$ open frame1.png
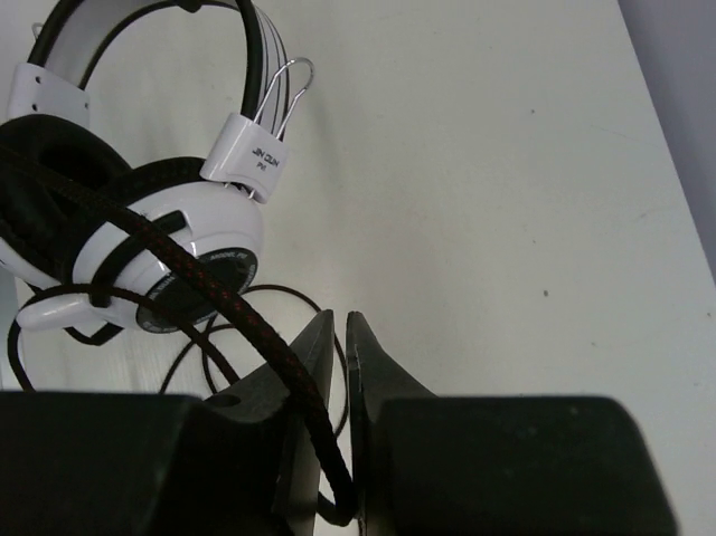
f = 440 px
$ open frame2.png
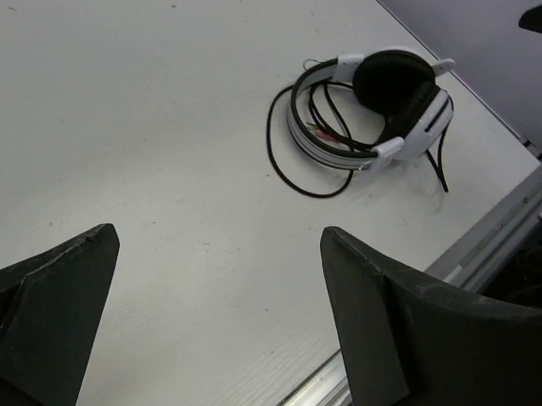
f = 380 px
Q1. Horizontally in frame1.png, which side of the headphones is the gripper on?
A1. right

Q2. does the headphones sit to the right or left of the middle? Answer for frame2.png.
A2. right

